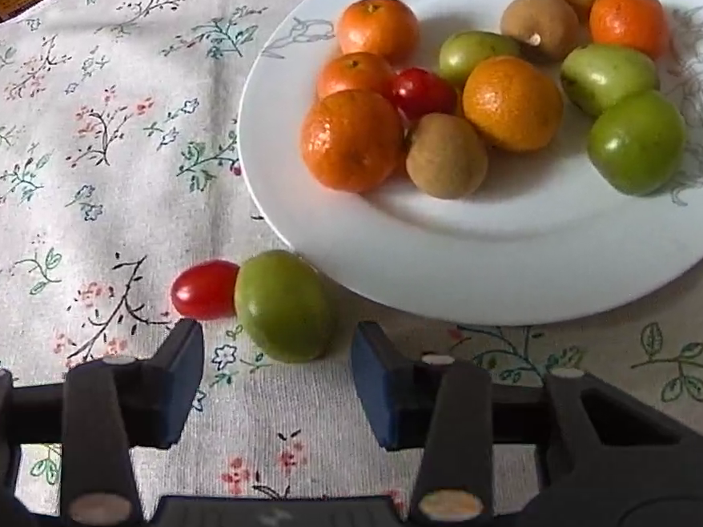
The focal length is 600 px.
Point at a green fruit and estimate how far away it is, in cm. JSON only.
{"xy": [284, 311], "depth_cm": 16.5}
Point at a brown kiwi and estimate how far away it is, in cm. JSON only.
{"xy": [543, 22], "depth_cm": 19.7}
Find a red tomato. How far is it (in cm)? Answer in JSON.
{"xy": [418, 90], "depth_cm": 18.9}
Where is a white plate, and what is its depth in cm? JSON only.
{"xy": [547, 246], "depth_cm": 16.1}
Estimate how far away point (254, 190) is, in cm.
20.6
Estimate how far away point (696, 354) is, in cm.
13.0
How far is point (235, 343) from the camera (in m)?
0.188
